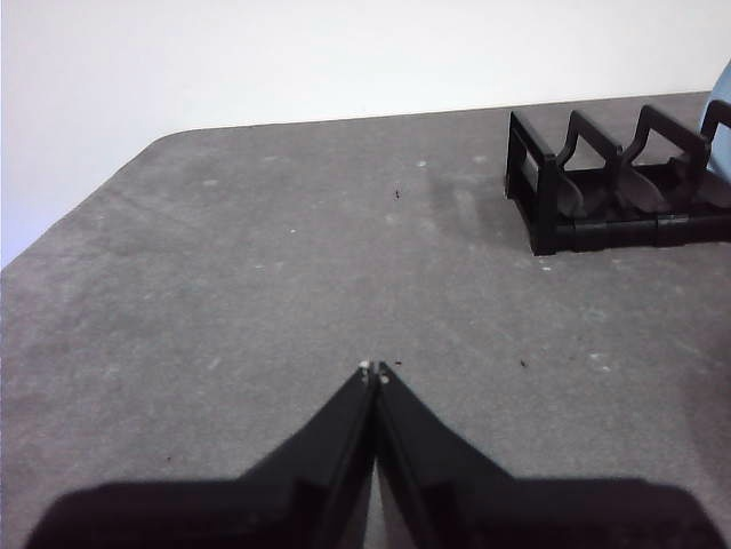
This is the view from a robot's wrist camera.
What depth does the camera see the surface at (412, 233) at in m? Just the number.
0.441
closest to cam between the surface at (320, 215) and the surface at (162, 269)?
surface at (162, 269)
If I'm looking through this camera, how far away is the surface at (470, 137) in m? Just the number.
0.631
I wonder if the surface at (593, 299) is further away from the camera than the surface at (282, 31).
No.
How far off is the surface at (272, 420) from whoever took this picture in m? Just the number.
0.280
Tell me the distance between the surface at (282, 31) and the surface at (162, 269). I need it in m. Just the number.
0.402
